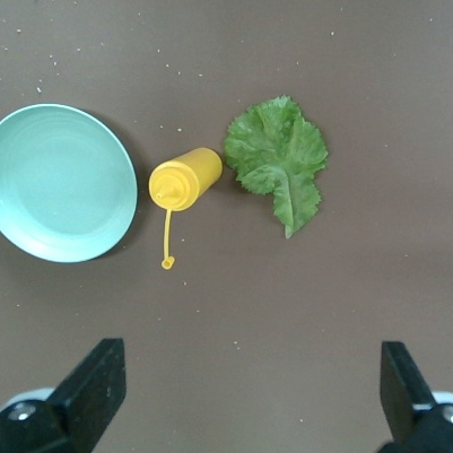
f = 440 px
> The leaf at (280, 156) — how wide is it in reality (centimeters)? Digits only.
14.4
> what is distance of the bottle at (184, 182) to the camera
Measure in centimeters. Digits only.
39.8
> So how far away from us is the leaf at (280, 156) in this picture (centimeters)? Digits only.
53.2
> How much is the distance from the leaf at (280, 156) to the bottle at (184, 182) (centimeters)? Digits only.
16.3
